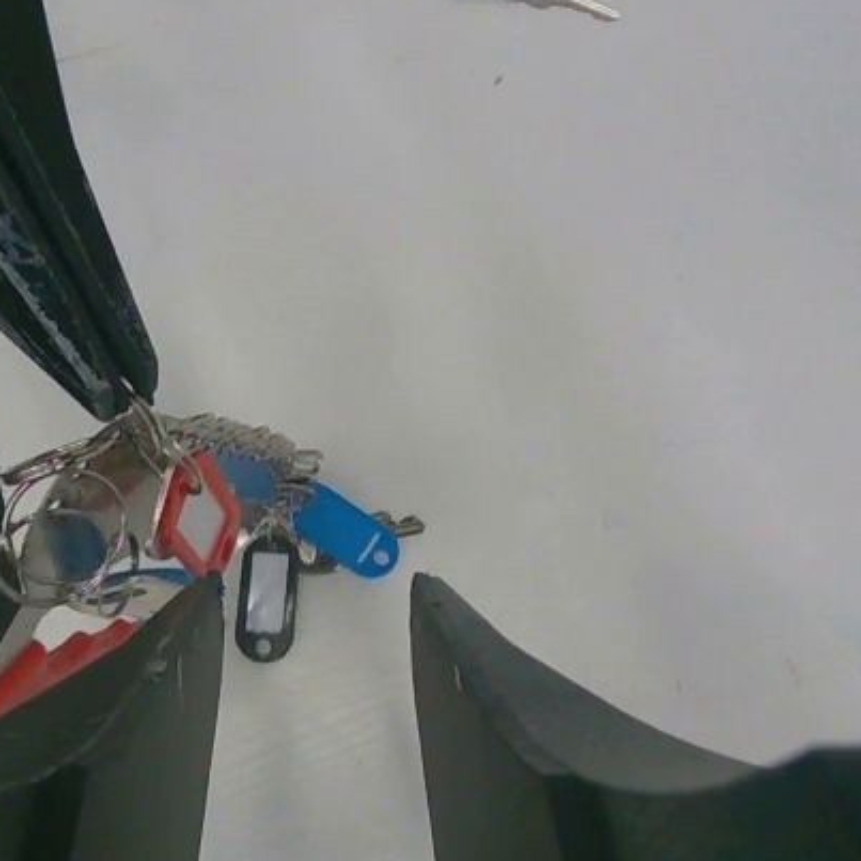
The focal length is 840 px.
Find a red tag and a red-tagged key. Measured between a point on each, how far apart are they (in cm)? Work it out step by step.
Red tag: pixel (199, 522), depth ~ 17.4 cm
Red-tagged key: pixel (37, 667), depth ~ 17.6 cm
Offset across the image ~ 4.7 cm
Depth offset = 17.6 - 17.4 = 0.2 cm
Total distance = sqrt(offset across the image**2 + depth offset**2) = sqrt(4.7**2 + 0.2**2) = 4.7 cm
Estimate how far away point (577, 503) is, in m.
0.329
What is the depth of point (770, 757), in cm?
29.6
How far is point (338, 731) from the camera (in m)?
0.302
